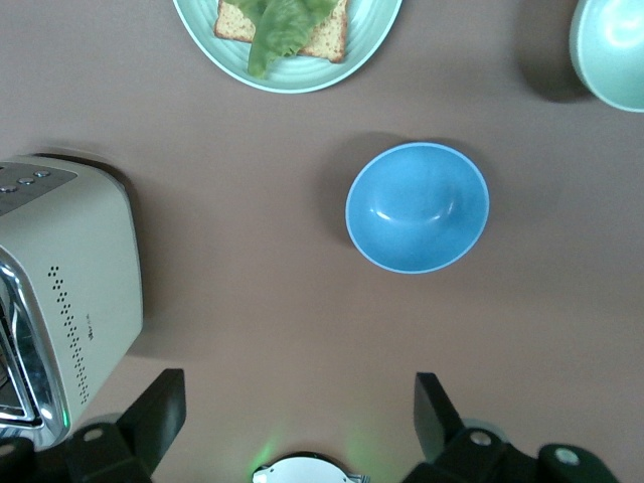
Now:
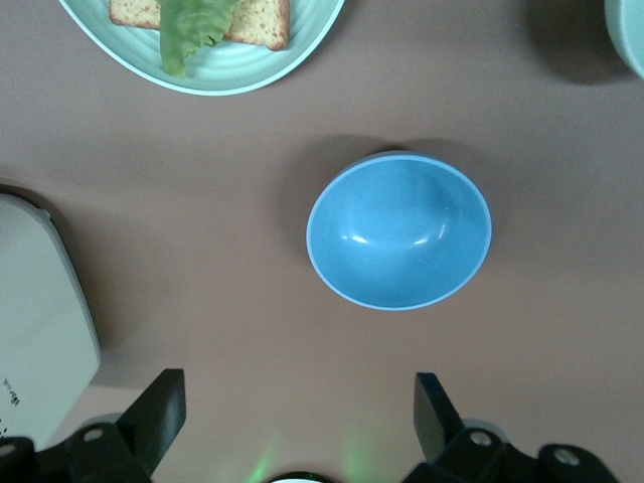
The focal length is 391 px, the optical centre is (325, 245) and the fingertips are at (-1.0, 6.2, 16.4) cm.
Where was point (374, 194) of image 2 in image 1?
[399, 177]
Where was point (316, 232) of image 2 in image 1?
[354, 203]
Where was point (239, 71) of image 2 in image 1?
[304, 77]
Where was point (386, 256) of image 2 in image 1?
[404, 230]
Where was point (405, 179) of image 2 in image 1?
[424, 165]
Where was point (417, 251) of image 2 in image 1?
[428, 227]
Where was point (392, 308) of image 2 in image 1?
[405, 271]
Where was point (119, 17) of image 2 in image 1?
[221, 32]
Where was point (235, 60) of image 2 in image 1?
[301, 69]
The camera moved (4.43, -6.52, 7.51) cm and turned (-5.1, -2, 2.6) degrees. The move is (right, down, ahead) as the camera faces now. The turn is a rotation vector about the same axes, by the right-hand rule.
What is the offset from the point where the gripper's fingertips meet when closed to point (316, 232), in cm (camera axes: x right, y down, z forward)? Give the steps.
Match in image 1: (354, 203)
Lens distortion: small
Without the rotation = (354, 203) rotated by (5.1, 2, -2.6) degrees = (365, 166)
Parallax in y = 166 - 232 = -66 px
Pixels from centre = 166 - 245 = -79 px
Depth = (focal length * move down - pixels from centre * move ahead) / parallax = (391 * (-6.52) - (-79) * 7.51) / (-66) = (-2549.32 - (-593.29)) / (-66) = -1956.03 / (-66) = 29.6 cm
Right of the camera = (x - centre x) * depth / focal length = (316 - 325) * 29.6 / 391 = -0.7 cm
Down from the camera = (y - centre y) * depth / focal length = (232 - 245) * 29.6 / 391 = -1.0 cm
From the fingertips = (right, down, depth) - fingertips = (-0.7, -1.0, 29.6) - (-1.0, 6.2, 16.4) = (0.3, -7.2, 13.2) cm
Between the fingers? no
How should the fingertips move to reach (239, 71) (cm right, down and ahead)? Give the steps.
Match in image 1: (304, 77)
Lens distortion: small
Without the rotation = (304, 77) rotated by (5.1, 2, -2.6) degrees = (308, 35)
Parallax in x = 308 - 239 = 69 px
Pixels from centre = 308 - 325 = -17 px
Depth = (focal length * move right - pixels from centre * move ahead) / parallax = (391 * 4.43 - (-17) * 7.51) / 69 = (1732.13 - (-127.67)) / 69 = 1859.8 / 69 = 27.0 cm
Right of the camera = (x - centre x) * depth / focal length = (239 - 325) * 27.0 / 391 = -5.9 cm
Down from the camera = (y - centre y) * depth / focal length = (71 - 245) * 27.0 / 391 = -12.0 cm
From the fingertips = (right, down, depth) - fingertips = (-5.9, -12.0, 27.0) - (-1.0, 6.2, 16.4) = (-4.9, -18.2, 10.6) cm
Between the fingers? no
